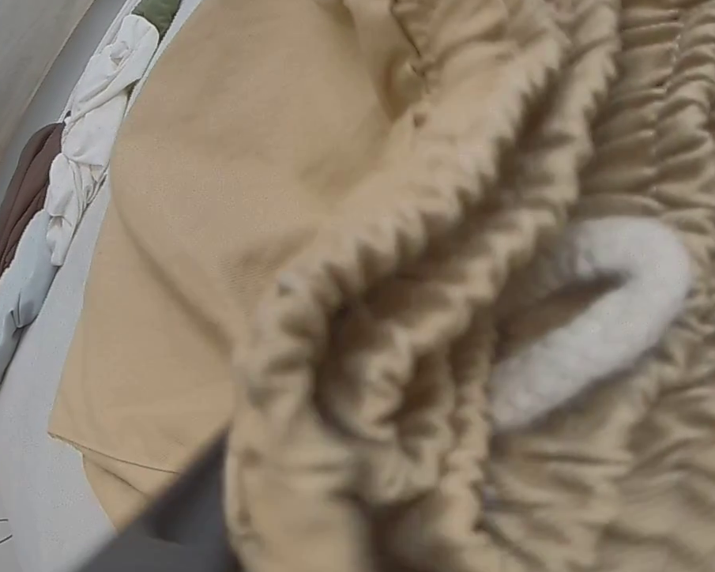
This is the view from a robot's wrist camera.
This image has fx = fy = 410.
(1) In three-dimensional space, how far apart are the spot at pixel (180,122) and the spot at pixel (33,99)? Measure in inches. Just the number.
Solution: 40.5
(2) am i right that the spot at pixel (61,312) is further from camera than the spot at pixel (233,46)
Answer yes or no.
Solution: Yes
(3) i need the depth for the spot at pixel (174,94)
Measure in inches. Just the number.
Solution: 5.7
(4) how far away is the spot at pixel (33,99) from the camera in this shot
Measure in inches. Just the number.
Solution: 30.3
